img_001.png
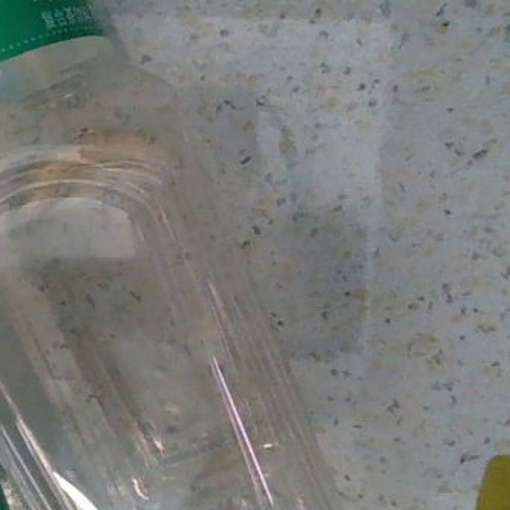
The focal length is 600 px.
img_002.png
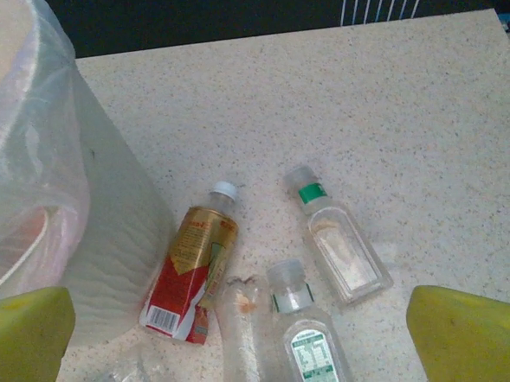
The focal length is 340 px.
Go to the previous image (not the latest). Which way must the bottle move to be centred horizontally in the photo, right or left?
Right.

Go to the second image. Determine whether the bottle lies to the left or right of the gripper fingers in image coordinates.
Right.

